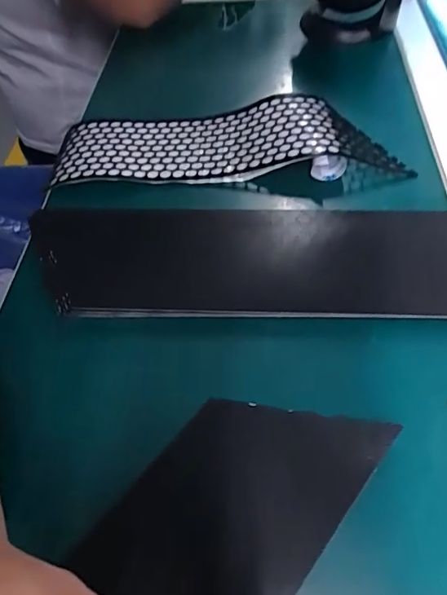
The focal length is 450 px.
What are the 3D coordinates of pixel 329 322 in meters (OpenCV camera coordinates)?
(0.073, 0.017, 0.314)

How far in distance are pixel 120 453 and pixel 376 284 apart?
0.885ft

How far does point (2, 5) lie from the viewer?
0.678 meters

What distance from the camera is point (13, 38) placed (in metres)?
0.691

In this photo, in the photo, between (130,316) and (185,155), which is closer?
(130,316)

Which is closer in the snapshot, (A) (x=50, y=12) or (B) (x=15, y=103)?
(A) (x=50, y=12)

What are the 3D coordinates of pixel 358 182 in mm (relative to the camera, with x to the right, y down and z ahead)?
(120, -102, 403)

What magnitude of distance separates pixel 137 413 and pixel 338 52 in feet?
1.593

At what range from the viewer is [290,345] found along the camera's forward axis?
30.9 cm

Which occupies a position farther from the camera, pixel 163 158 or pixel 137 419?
pixel 163 158

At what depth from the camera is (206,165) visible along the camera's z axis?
409mm

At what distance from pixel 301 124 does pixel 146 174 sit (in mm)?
146

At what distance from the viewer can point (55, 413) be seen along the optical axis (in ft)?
1.068

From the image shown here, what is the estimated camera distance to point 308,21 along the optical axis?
54.7 centimetres

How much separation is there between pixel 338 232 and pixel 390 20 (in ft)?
1.090

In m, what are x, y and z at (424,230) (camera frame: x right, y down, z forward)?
(0.164, -0.055, 0.369)

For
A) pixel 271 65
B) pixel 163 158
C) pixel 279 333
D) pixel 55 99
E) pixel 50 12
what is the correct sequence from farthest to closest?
pixel 55 99 > pixel 50 12 > pixel 271 65 > pixel 163 158 > pixel 279 333

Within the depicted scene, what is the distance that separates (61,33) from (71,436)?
24.42 inches

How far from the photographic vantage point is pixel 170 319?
1.042ft

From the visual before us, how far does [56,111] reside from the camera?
76.2cm

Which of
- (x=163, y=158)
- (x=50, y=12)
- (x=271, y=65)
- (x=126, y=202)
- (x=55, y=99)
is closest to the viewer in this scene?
(x=126, y=202)

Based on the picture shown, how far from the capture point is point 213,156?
41.4 centimetres

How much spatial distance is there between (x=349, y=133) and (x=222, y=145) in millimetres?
120
